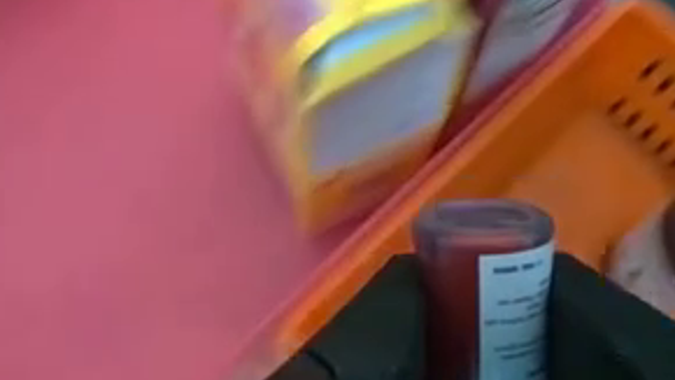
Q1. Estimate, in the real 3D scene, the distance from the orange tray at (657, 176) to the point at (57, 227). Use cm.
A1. Approximately 21.1 centimetres.

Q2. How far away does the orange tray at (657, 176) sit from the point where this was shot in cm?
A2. Approximately 26.2 centimetres.

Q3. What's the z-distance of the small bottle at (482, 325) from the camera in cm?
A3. Approximately 9.1 centimetres.

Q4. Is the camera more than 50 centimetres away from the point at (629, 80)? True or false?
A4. False.

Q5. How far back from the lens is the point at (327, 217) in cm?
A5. Approximately 24.3 centimetres.

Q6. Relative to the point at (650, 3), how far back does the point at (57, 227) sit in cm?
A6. Approximately 4.1 centimetres.

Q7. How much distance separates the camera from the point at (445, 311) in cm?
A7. Approximately 9.3 centimetres.

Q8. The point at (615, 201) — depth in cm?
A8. Approximately 26.1 centimetres.

